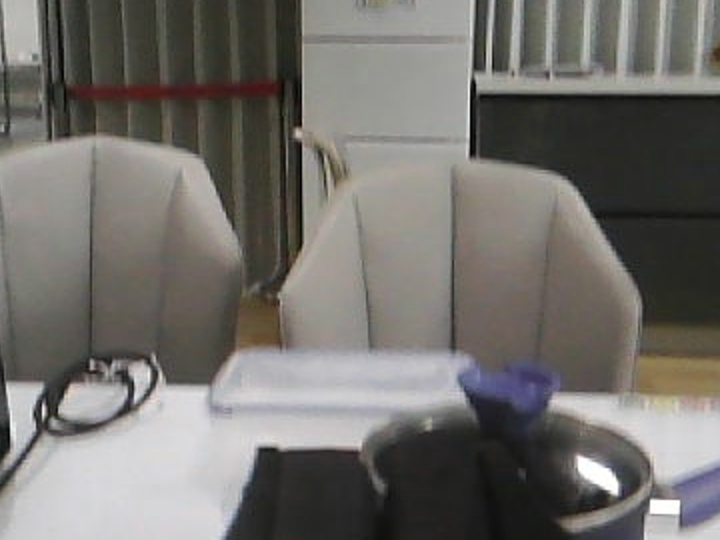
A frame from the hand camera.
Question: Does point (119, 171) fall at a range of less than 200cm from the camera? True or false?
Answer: true

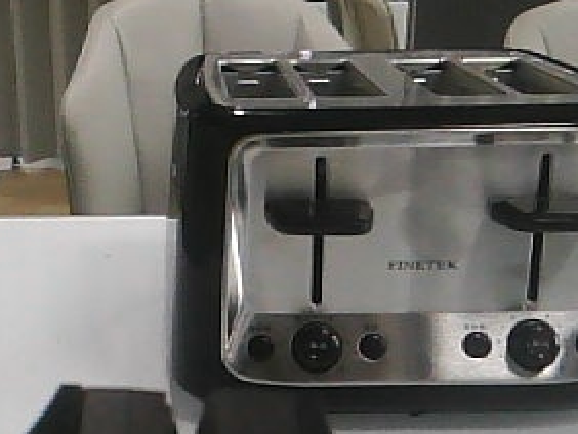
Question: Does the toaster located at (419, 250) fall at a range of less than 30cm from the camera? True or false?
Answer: false

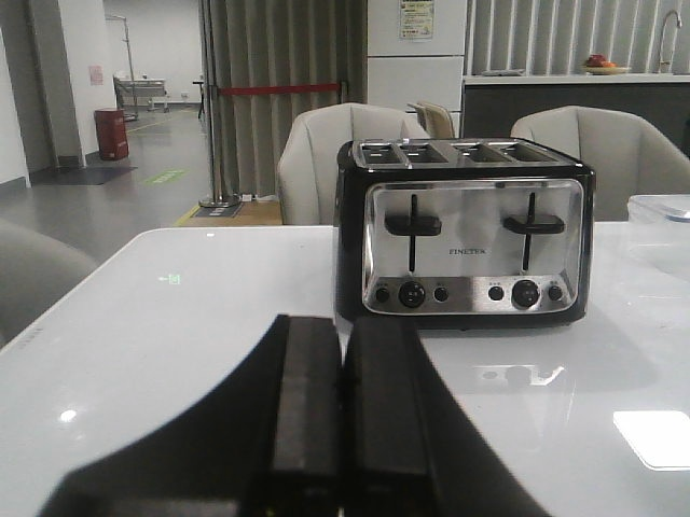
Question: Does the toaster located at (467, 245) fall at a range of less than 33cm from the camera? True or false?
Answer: false

